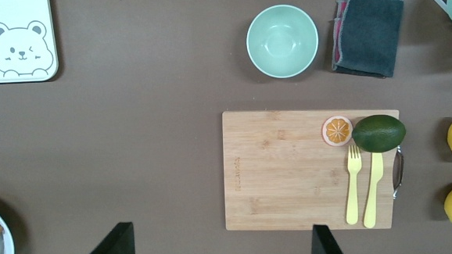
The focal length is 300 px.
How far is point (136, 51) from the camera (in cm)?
56.8
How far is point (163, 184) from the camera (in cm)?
60.7
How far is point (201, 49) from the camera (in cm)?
56.5
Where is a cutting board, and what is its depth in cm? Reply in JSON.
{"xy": [286, 178], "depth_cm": 58.4}
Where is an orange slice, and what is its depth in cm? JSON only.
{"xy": [336, 128], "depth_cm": 56.2}
